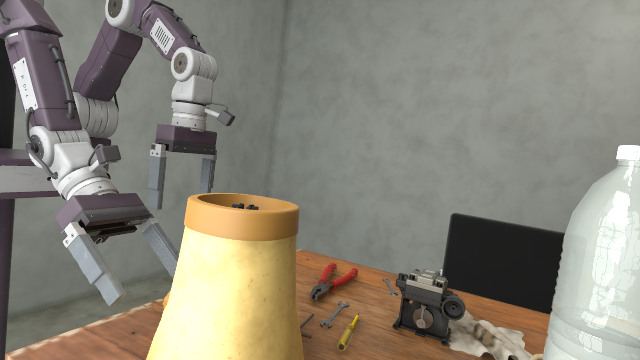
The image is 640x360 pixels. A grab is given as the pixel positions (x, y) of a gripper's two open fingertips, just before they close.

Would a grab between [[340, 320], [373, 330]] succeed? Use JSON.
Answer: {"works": false, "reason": "misses"}

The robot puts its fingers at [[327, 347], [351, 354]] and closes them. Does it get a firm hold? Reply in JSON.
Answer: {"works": false, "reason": "slips"}

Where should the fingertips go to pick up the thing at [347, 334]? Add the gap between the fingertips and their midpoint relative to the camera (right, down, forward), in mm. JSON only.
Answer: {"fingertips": [[335, 336], [357, 342]], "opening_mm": 36, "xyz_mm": [40, 244, 557]}

